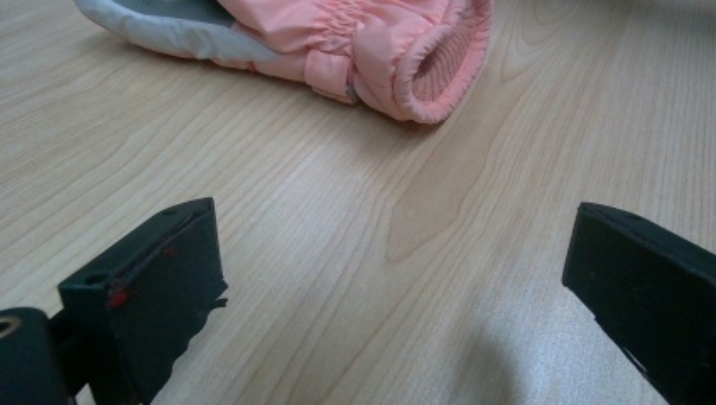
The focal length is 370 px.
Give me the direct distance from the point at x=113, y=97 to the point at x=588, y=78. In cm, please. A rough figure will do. ~25 cm
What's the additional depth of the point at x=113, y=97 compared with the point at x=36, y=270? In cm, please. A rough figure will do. ~6 cm
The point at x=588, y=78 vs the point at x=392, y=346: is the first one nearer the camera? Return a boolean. false
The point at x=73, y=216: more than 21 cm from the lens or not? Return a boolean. false
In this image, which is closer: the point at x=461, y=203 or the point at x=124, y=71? the point at x=461, y=203
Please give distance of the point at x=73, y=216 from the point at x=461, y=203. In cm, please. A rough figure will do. ~15 cm
